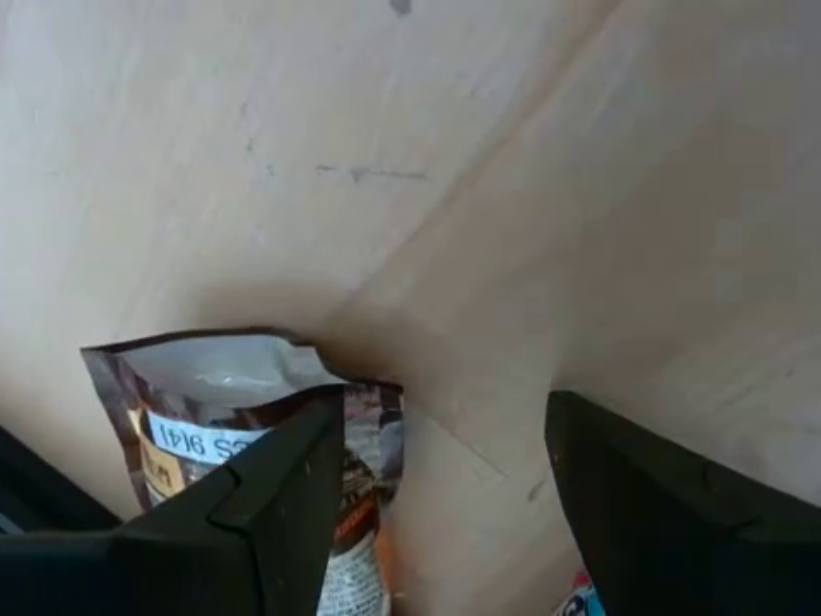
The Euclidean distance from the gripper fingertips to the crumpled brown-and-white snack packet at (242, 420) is 3.8 cm.
